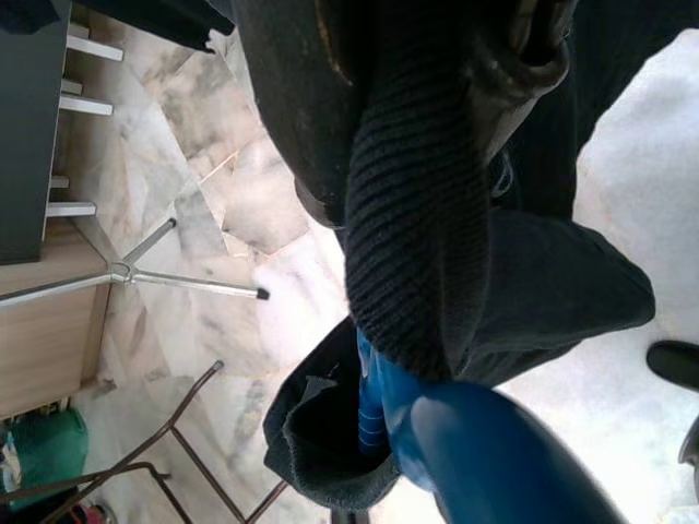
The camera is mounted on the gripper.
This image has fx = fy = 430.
How much distance separates the camera from pixel (594, 365)? (Unit: centimetres)
73.5 cm
Please report the distance between the lens and pixel (199, 131). (Unit: centimetres)
123.0 cm
how far is pixel (277, 241) from pixel (594, 365) in real life
(Unit: centimetres)
74.4 cm
Need depth of pixel (178, 371) from the camera. (Unit: centimetres)
143.2 cm
Please report the distance between the lens and pixel (665, 167). (Unit: centimetres)
65.1 cm
How far does the camera sit from pixel (573, 377)? (Unit: centimetres)
75.7 cm
Find the distance between pixel (665, 167) and pixel (199, 131). (Unit: centimetres)
110.2 cm
Please determine how far apart pixel (218, 214) and pixel (573, 377) are. (Unit: centimetres)
95.9 cm
